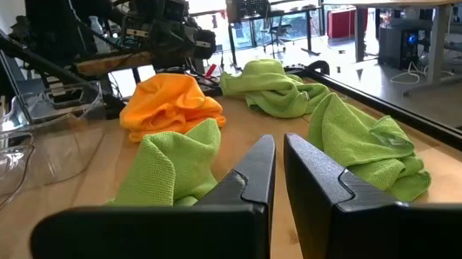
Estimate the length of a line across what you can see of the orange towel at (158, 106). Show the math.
Physical size: about 16.7 cm
Edges: (121, 113), (207, 97)
Size in pixels = sqrt((207 - 121)^2 + (113 - 97)^2) = 87 px
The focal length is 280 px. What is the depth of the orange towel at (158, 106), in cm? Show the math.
Distance from the camera = focal length * physical size / size in pixels = 280 * 16.7 / 87 = 53.7 cm
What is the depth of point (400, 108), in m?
0.51
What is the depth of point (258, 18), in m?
3.83
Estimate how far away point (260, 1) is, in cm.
375.5
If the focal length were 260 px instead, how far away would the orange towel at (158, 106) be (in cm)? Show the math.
Distance from the camera = focal length * physical size / size in pixels = 260 * 16.7 / 87 = 49.9 cm
